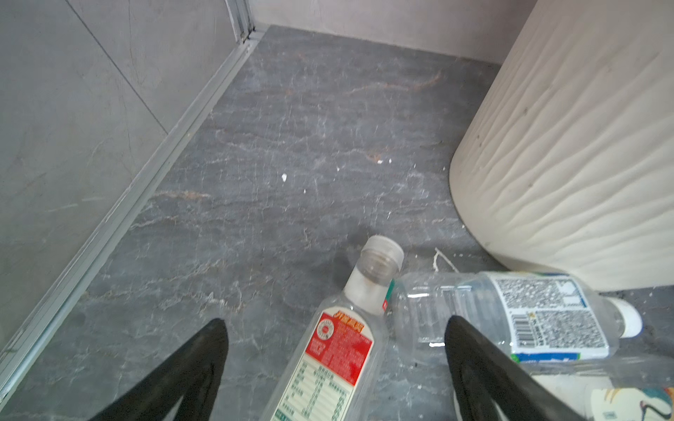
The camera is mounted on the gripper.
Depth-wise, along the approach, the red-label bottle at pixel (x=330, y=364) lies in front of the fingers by 4 centimeters.
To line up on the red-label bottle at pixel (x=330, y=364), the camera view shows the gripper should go down.
